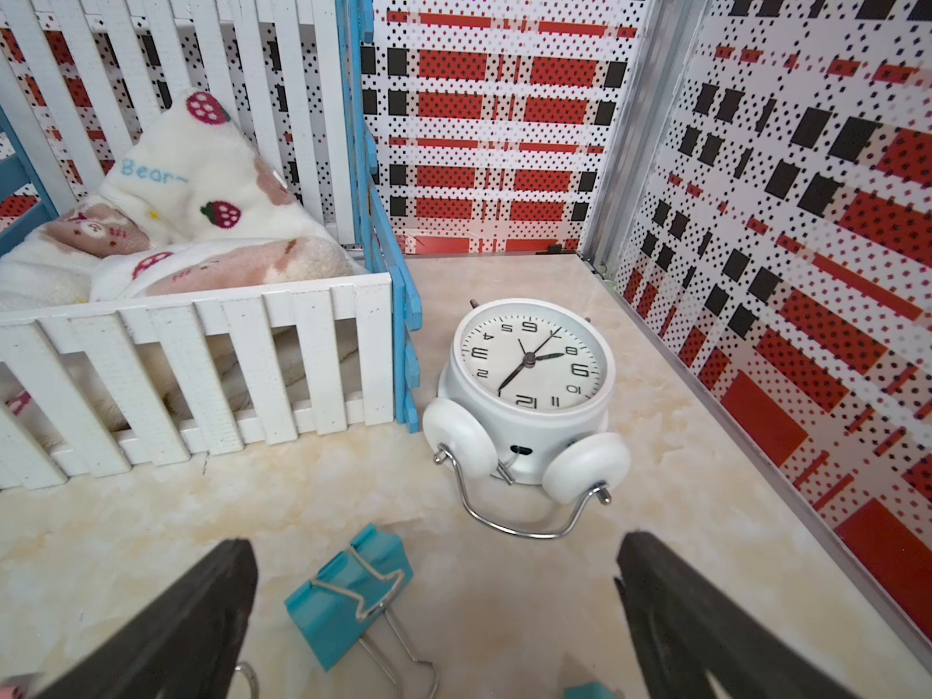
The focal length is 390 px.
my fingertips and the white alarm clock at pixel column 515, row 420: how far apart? approx. 5.0 inches
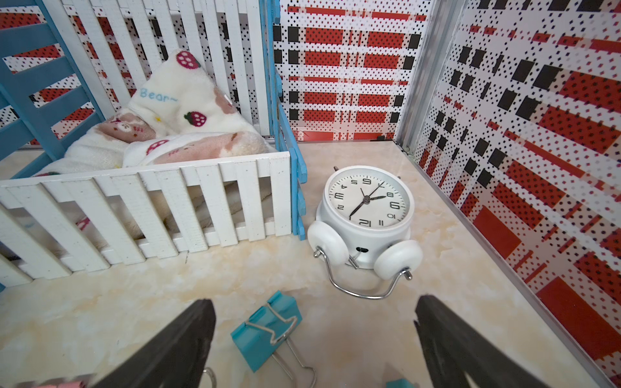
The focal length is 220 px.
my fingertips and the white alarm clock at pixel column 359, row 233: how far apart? approx. 5.0 inches
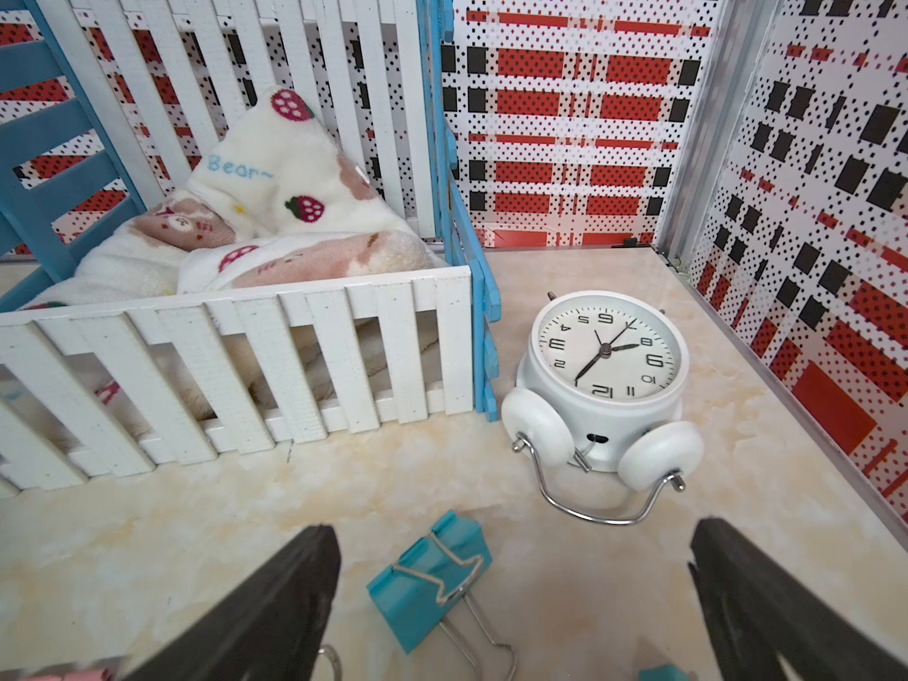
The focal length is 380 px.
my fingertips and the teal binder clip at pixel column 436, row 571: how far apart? approx. 3.8 inches
